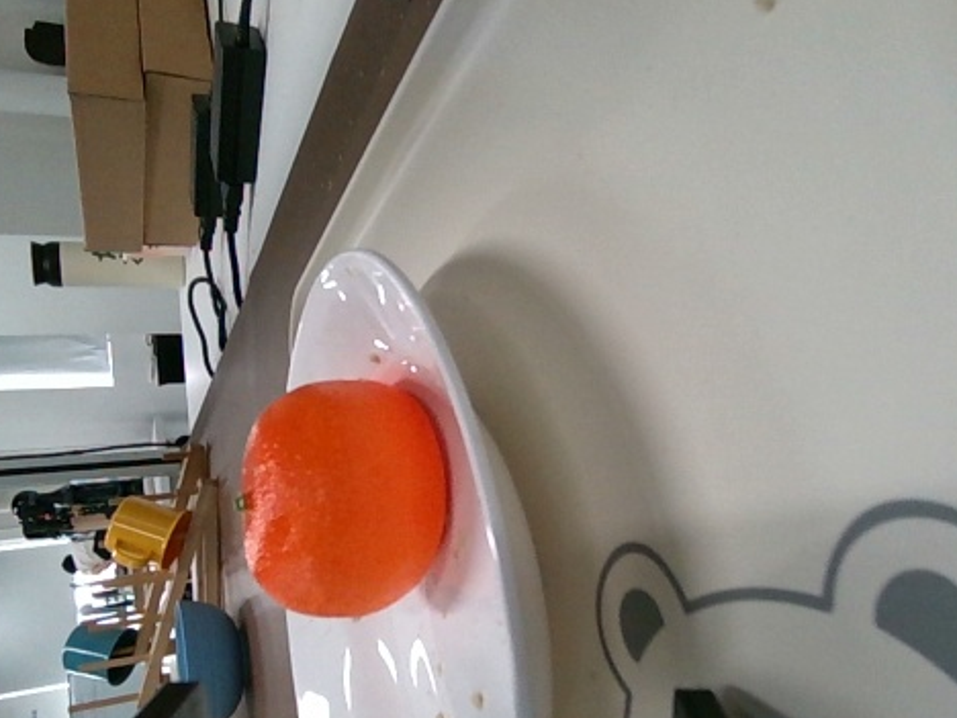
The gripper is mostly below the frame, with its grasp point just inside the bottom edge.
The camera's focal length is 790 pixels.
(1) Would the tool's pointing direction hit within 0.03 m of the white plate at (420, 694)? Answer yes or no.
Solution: no
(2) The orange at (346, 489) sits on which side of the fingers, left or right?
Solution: Relative to the end effector, the orange at (346, 489) falls on the left.
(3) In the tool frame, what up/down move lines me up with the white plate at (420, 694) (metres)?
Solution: For the arm to point straight at the white plate at (420, 694), its up/down shift in the gripper frame is 0.052 m down.
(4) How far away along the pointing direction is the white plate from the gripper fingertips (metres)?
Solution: Only counting the approach direction, the white plate is forward of the fingertip plane by 0.110 m.
